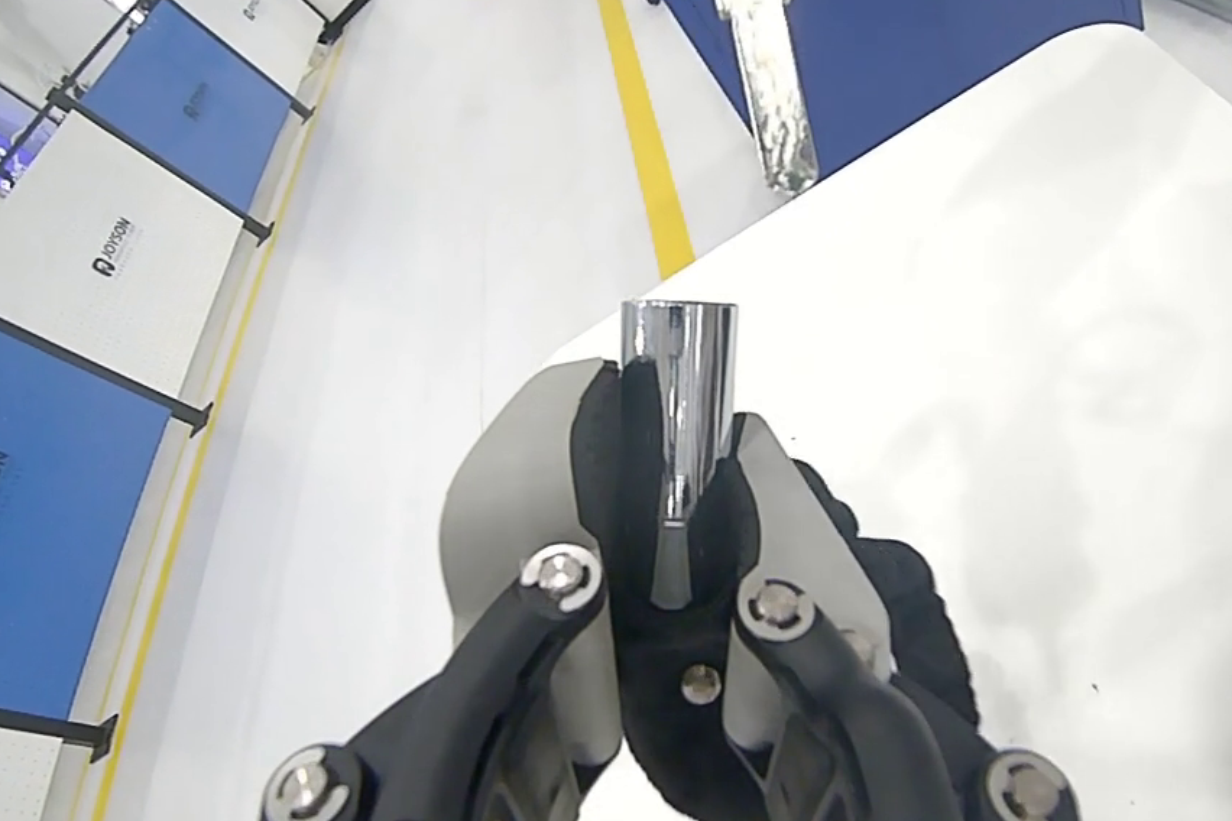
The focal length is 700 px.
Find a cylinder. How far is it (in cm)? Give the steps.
Position in the image: (687, 343)
Edges: (667, 609), (680, 303)
Size in the image = √((680 − 667)² + (609 − 303)²) = 306 px
Actual size ≈ 4.8 cm
Depth = focal length × actual size / size in the image = 700 × 4.8 / 306 = 11.0 cm
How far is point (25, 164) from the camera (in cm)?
323.6
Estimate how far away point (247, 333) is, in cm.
334.2
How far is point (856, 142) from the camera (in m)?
1.167
